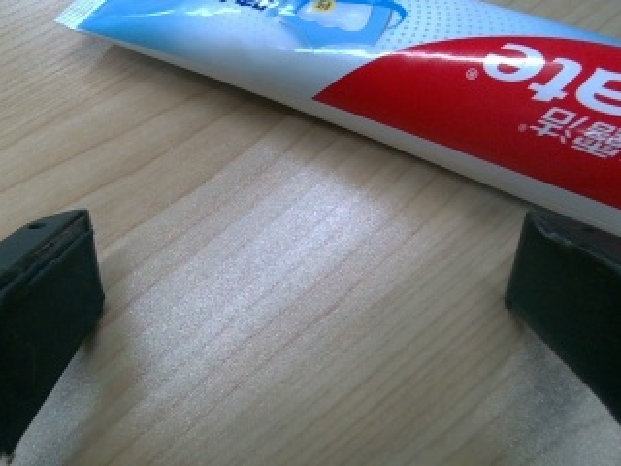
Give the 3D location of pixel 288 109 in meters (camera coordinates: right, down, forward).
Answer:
(-0.006, -0.035, 0.119)

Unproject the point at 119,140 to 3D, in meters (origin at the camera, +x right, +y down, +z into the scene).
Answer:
(-0.052, -0.025, 0.110)

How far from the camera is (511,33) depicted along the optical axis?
9.3cm

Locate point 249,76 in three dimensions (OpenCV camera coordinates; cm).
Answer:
(-1.5, -3.9, 10.3)

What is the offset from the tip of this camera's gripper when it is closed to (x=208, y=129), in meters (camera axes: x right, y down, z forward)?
(-0.024, -0.024, 0.007)

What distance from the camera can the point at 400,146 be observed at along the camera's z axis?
0.10 meters

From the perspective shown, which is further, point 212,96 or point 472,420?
point 212,96

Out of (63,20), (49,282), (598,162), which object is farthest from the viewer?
(63,20)

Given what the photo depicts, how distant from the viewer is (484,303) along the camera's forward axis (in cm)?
10.3

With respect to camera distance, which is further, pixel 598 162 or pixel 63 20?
pixel 63 20

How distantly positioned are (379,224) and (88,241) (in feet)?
0.22

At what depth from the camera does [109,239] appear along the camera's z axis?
3.92 inches

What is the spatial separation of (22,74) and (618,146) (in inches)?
5.90

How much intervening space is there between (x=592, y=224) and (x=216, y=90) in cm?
9.8

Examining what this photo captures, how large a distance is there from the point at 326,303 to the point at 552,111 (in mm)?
62

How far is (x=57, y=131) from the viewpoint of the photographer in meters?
0.11

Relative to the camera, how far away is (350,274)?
102 mm

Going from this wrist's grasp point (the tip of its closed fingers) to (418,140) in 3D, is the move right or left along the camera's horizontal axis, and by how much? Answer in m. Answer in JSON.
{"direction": "right", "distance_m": 0.029}

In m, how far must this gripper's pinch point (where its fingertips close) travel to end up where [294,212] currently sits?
0.001

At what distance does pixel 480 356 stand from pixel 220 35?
9.7cm

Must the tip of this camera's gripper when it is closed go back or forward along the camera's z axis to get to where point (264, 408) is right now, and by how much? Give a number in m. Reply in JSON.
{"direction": "back", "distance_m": 0.019}

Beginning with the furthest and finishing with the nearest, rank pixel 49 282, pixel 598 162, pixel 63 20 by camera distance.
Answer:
pixel 63 20, pixel 598 162, pixel 49 282

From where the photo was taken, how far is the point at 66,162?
0.11 meters

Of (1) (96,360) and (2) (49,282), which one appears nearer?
(2) (49,282)

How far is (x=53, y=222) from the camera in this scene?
0.07 m

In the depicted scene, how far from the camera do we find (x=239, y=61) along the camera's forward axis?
0.10 meters
